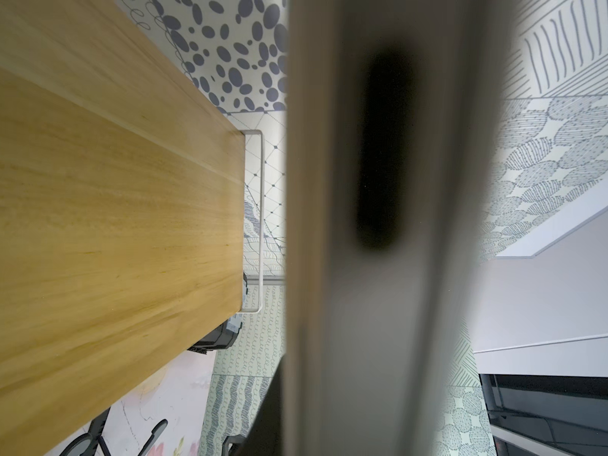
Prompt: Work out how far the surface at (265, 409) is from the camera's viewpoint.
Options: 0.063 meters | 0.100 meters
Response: 0.063 meters

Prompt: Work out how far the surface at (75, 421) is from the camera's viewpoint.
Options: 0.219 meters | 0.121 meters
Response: 0.121 meters

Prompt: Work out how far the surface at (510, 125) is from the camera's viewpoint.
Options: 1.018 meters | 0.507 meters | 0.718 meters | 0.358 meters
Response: 0.358 meters

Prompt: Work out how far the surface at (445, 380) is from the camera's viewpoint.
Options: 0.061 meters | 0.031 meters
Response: 0.061 meters

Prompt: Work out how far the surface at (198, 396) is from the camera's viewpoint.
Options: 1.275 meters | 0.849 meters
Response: 0.849 meters

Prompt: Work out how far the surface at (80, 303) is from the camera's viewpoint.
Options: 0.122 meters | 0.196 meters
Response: 0.122 meters

